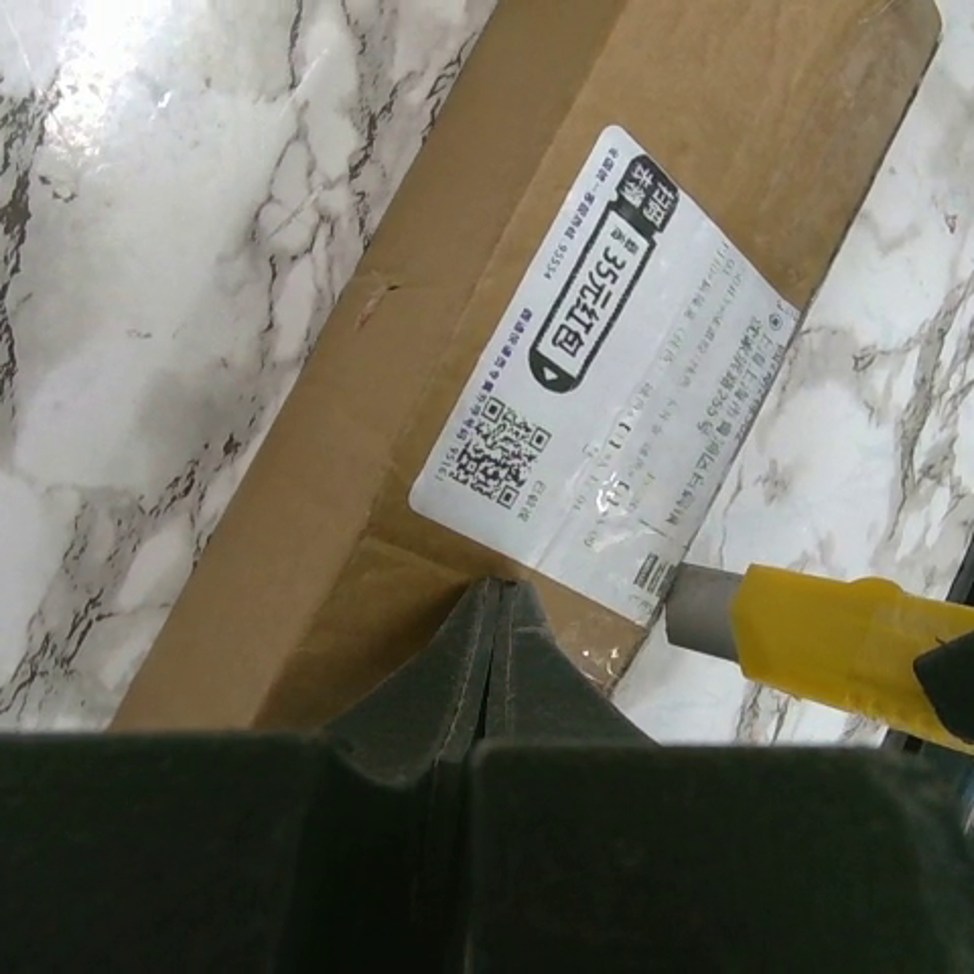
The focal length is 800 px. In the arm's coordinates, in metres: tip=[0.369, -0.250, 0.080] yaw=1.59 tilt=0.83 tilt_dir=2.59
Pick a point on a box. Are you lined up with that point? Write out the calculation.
Box: at (763, 106)
Going straight down, the gripper lands at: (376, 522)
Offset right in the picture ≈ 0.058 m
Offset up in the picture ≈ 0.092 m
Picture right, in the arm's axes = (cos(yaw), sin(yaw)) = (cos(1.59), sin(1.59)) = (-0.019, 1.000)
Picture up, in the arm's axes = (-sin(yaw), cos(yaw)) = (-1.000, -0.019)
Move = offset right * picture right + offset up * picture up = 0.058 * (-0.019, 1.000) + 0.092 * (-1.000, -0.019) = (-0.093, 0.056) m
Goal = tip + move = (0.369, -0.250) + (-0.093, 0.056) = (0.276, -0.194) m
Distance to move = sqrt((-0.093)^2 + 0.056^2) = 0.109 m
Lined up (within 0.02 m)? 0.109 >= 0.02, so no
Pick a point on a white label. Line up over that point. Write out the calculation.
White label: at (615, 390)
Going straight down, the gripper lands at: (376, 522)
Offset right in the picture ≈ 0.025 m
Offset up in the picture ≈ 0.038 m
Picture right, in the arm's axes = (cos(yaw), sin(yaw)) = (cos(1.59), sin(1.59)) = (-0.019, 1.000)
Picture up, in the arm's axes = (-sin(yaw), cos(yaw)) = (-1.000, -0.019)
Move = offset right * picture right + offset up * picture up = 0.025 * (-0.019, 1.000) + 0.038 * (-1.000, -0.019) = (-0.038, 0.024) m
Goal = tip + move = (0.369, -0.250) + (-0.038, 0.024) = (0.331, -0.226) m
Distance to move = sqrt((-0.038)^2 + 0.024^2) = 0.045 m
Already lined up (within 0.02 m)? 0.045 >= 0.02, so no
